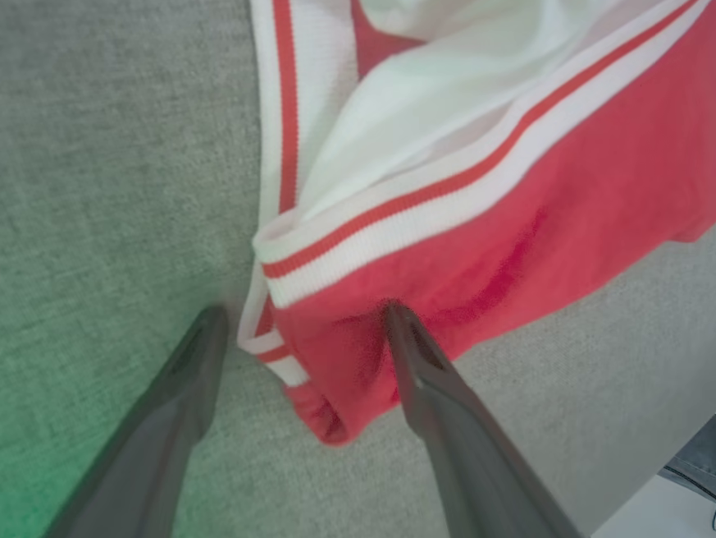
Between the spot at 649,398 and the spot at 692,19, the object deeper in the scene is the spot at 649,398.
The picture puts the spot at 249,241 at a depth of 90mm.
Seen from the camera, the spot at 421,473 lies at a depth of 134mm.
The camera's distance to the spot at 709,227 comes out to 190mm.
From where the picture was taken, the spot at 485,273 is about 123mm away.
The distance between the lens and the spot at 363,369 is 107mm.
The straight-line distance between the spot at 692,19 and the spot at 485,273 is 118mm.
The distance separating the spot at 709,227 and the spot at 421,473 is roughly 170mm.
